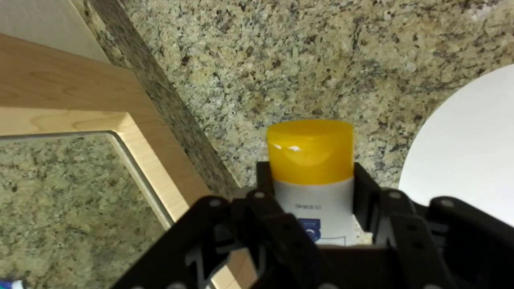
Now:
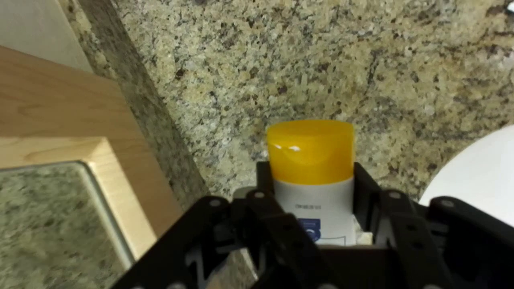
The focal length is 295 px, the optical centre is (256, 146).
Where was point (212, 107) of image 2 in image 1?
[216, 86]
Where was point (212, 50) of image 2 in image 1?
[211, 36]
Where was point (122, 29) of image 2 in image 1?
[131, 26]
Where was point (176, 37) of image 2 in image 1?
[178, 28]
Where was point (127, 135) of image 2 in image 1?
[145, 112]
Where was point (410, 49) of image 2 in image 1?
[389, 13]
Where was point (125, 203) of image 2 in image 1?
[149, 162]
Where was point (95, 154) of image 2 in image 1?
[122, 125]
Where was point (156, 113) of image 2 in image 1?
[168, 96]
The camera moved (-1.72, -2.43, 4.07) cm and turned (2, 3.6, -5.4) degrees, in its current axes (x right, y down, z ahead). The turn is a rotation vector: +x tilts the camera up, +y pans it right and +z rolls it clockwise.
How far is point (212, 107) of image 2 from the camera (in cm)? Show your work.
Same point in image 1: (216, 86)
Lens distortion: small
Corrected for the turn = (216, 86) rotated by (-2, -3.6, 5.4) degrees = (203, 92)
Shift in y = 92 − 107 = -15 px
Pixels from centre = 92 − 146 = -54 px
Depth = (focal length × move down − pixels from centre × move ahead) / shift = (295 × (-2.43) − (-54) × 4.07) / (-15) = (-716.85 − (-219.78)) / (-15) = -497.07 / (-15) = 33.1 cm
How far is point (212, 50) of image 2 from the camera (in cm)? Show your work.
Same point in image 1: (211, 36)
Lens distortion: small
Corrected for the turn = (211, 36) rotated by (-2, -3.6, 5.4) degrees = (203, 42)
Shift in x = 203 − 212 = -9 px, too small to triangulate
Estimated depth ≈ 32.5 cm
